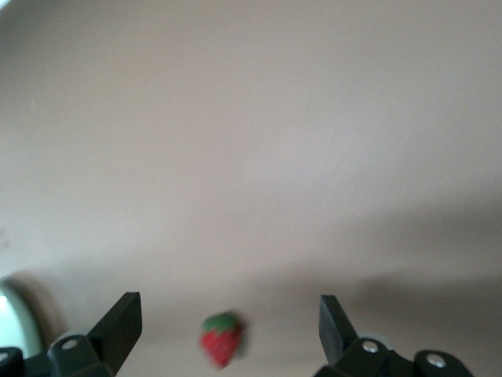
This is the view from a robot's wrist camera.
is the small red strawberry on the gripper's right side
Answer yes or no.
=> no
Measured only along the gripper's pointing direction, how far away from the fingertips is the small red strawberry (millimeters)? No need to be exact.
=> 66
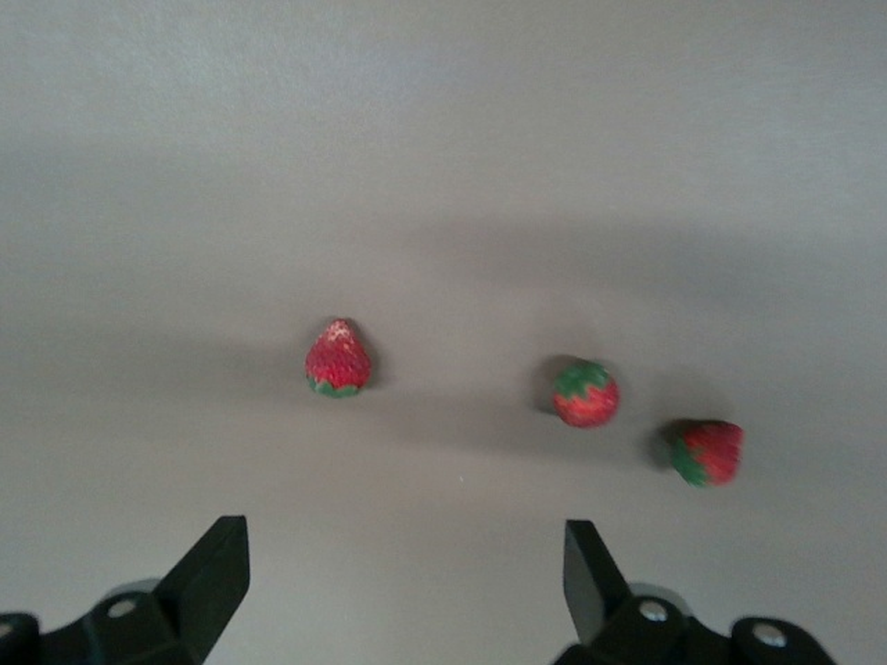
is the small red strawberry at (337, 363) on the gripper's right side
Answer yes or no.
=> no
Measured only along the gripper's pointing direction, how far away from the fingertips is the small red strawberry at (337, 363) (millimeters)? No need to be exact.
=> 96
